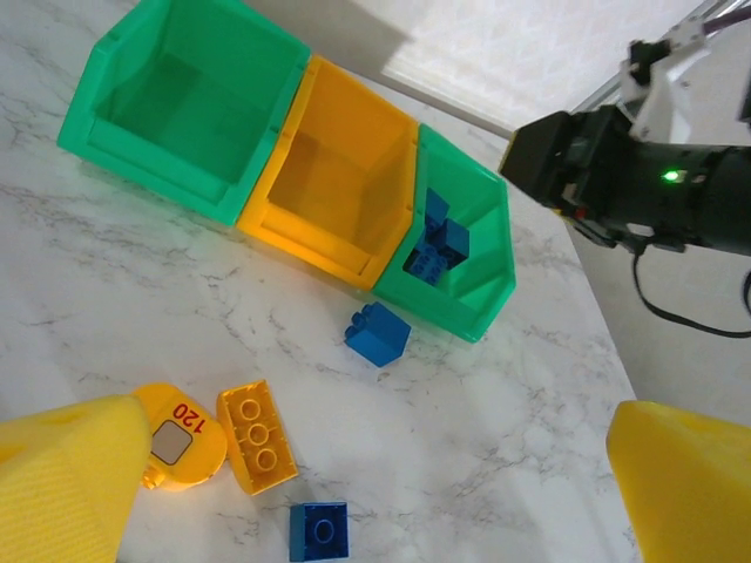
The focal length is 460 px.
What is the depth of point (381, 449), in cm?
35.4
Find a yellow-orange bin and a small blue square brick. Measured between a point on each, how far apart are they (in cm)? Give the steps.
Yellow-orange bin: at (332, 198), depth ≈ 44.6 cm
Small blue square brick: at (319, 536), depth ≈ 28.0 cm
Difference across the image ≈ 23.6 cm
Depth difference = 44.6 − 28.0 = 16.6 cm
Straight-line distance = √(difference across the image² + depth difference²) = √(23.6² + 16.6²) = 28.9 cm
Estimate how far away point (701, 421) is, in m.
0.081
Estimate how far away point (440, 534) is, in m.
0.350
